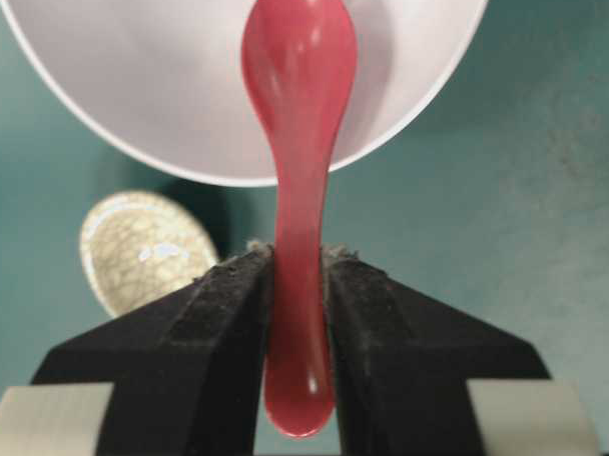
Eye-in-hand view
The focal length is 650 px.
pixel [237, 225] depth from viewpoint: 295 mm.
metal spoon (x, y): Metal spoon not found.
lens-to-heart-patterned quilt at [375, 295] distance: Heart-patterned quilt not found.
